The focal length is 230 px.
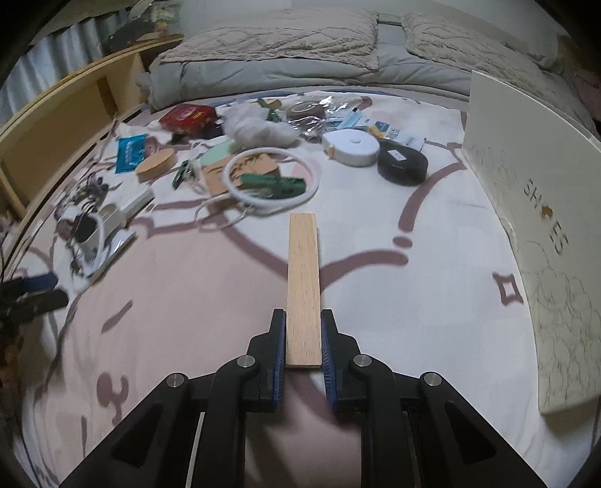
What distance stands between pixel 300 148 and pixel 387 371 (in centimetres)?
22.8

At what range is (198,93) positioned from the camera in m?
0.527

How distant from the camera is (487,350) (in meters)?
0.090

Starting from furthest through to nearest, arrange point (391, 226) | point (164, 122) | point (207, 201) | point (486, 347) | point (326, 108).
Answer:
1. point (164, 122)
2. point (326, 108)
3. point (207, 201)
4. point (391, 226)
5. point (486, 347)

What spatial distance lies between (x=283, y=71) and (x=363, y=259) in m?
0.627

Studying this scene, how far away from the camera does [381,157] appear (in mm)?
191

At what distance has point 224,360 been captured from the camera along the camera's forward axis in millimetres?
106

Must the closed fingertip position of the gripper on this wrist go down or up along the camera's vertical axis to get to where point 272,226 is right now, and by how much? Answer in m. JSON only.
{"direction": "up", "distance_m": 0.059}

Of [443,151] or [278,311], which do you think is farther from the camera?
[443,151]

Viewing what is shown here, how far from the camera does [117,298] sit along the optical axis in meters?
0.136

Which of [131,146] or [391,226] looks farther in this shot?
[131,146]

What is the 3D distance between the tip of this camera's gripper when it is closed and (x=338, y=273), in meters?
0.034

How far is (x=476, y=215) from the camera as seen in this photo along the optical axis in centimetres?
15.2

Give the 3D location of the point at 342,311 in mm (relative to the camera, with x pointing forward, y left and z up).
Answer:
(118, -21, -28)

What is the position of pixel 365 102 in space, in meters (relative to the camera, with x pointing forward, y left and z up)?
(0.264, -0.089, 0.219)

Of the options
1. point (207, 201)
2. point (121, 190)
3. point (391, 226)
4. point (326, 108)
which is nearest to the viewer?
point (391, 226)

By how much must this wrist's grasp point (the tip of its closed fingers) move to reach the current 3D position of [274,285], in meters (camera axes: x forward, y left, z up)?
(0.003, 0.017, 0.021)

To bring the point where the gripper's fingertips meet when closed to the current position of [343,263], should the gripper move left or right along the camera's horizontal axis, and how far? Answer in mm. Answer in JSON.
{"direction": "right", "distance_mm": 23}

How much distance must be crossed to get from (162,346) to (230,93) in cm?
68.9

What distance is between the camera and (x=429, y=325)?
0.350ft

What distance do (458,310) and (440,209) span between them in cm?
8.9

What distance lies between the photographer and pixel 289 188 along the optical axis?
0.175 metres

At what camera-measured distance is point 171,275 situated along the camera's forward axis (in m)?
0.144

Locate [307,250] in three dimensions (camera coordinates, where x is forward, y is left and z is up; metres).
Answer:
(0.135, -0.003, 0.004)

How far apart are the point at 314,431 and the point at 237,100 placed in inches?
18.06

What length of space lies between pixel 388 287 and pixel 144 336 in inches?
6.00
